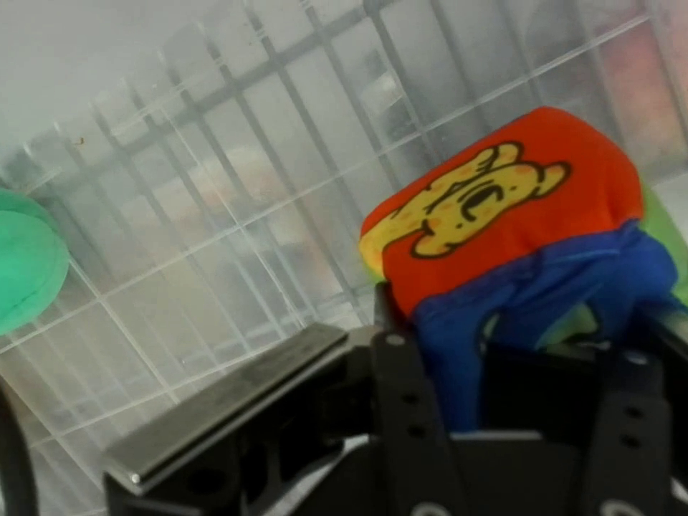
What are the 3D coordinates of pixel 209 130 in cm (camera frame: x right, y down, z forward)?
(-5.4, -5.2, 20.9)

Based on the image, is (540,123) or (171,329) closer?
(540,123)

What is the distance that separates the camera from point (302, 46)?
0.193m

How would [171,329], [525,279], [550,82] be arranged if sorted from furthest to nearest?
[171,329]
[550,82]
[525,279]

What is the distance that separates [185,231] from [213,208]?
0.059 feet

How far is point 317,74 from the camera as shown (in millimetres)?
196

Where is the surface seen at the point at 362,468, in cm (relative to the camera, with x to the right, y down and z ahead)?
(0.3, 3.5, 8.7)

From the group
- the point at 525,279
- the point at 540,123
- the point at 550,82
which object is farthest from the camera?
the point at 550,82

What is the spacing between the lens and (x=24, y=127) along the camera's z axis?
0.714 feet

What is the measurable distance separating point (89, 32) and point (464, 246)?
168 mm

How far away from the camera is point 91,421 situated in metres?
0.287

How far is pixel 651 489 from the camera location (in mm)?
75

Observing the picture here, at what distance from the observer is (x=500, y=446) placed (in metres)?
0.093

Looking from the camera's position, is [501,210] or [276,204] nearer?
[501,210]

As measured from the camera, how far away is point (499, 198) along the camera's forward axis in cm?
13.6

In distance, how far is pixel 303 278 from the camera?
233 mm

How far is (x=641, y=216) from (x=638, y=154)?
88mm

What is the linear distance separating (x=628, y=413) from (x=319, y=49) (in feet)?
0.506

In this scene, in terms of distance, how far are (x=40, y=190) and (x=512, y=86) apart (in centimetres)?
20.2

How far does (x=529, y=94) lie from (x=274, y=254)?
0.386 ft

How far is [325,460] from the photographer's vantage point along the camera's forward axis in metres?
0.120

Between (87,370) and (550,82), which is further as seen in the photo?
(87,370)

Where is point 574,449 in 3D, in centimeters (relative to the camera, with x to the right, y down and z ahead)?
(3.6, 3.0, 8.5)
